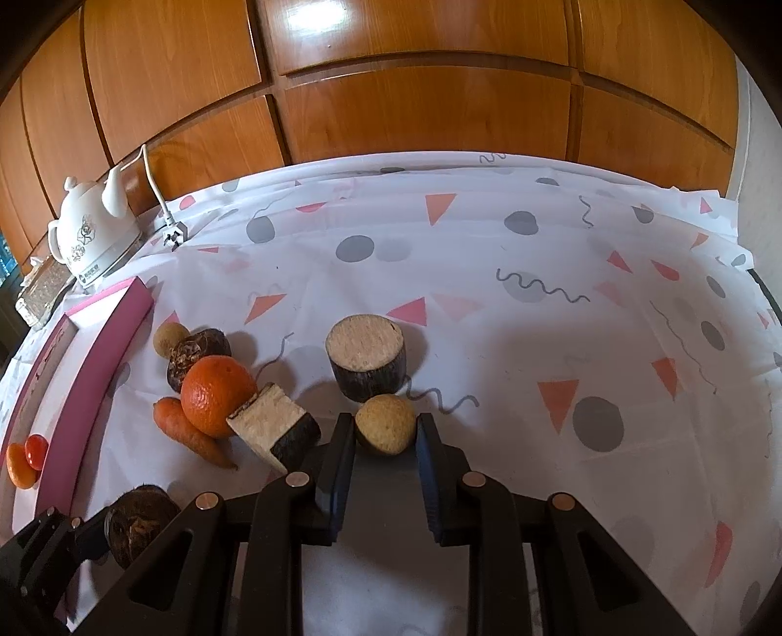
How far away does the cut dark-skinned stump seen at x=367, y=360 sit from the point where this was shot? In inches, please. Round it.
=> About 5 inches.
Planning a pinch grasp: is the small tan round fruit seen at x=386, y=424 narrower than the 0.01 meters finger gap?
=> no
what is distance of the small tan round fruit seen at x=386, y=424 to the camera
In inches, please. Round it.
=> I'd say 4 inches.
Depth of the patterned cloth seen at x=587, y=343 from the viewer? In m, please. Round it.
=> 0.14 meters or so.
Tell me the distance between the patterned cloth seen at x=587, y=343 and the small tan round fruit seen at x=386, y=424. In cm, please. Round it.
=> approx 12 centimeters
